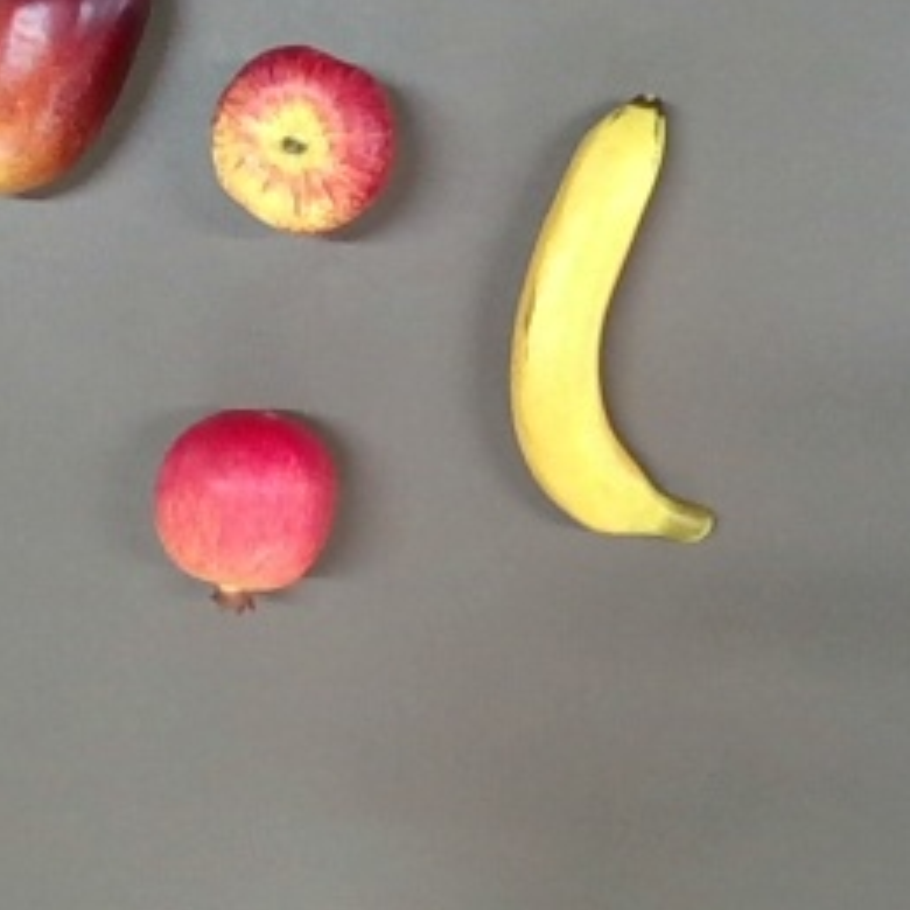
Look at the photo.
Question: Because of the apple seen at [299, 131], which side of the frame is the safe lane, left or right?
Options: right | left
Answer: right

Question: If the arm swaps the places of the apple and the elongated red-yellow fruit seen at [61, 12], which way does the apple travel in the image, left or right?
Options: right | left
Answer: left

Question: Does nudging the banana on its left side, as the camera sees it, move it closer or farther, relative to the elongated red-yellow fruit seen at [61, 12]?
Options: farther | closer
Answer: farther

